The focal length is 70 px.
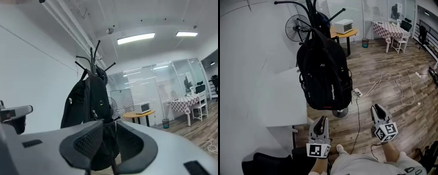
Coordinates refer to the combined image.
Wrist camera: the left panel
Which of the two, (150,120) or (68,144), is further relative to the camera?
(150,120)

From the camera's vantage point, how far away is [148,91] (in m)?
2.718

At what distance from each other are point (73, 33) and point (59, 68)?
0.849 m

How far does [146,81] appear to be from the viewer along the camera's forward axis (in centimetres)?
281.4

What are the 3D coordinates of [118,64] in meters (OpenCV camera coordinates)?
(0.430, -1.054, 3.168)

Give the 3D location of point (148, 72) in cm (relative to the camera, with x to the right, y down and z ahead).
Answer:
(170.9, -67.4, 283.8)

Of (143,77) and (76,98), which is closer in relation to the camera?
(76,98)

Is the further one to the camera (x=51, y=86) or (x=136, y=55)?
(x=136, y=55)

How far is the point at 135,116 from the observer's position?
5.392 ft

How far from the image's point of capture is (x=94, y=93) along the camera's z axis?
15.19 inches

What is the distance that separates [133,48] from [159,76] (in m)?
1.727

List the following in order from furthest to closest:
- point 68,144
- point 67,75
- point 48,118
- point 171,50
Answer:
point 171,50 > point 67,75 > point 48,118 > point 68,144

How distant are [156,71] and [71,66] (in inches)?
127.22

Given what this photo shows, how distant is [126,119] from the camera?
8.391 feet

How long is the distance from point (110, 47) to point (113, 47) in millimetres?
146

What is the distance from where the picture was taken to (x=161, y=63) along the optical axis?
8.712 feet

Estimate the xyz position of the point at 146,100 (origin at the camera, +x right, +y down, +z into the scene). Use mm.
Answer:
(1529, 515, 2697)

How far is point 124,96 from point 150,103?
117.2 cm

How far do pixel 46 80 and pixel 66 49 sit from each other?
1.075 meters

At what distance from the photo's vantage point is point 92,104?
358 millimetres

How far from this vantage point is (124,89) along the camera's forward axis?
3.182 m

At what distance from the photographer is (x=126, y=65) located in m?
3.080

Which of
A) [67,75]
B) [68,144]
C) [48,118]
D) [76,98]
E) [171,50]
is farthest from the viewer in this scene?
[171,50]
